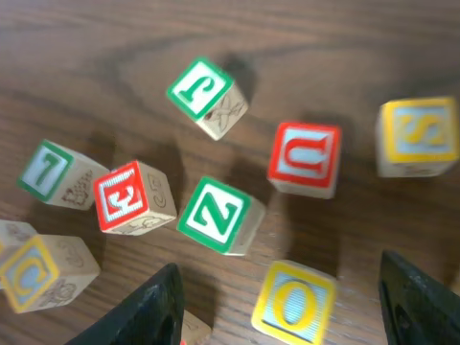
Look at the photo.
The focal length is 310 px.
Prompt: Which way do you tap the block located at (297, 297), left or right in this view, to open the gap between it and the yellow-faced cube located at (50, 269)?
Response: right

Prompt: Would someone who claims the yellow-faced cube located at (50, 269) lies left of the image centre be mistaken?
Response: no

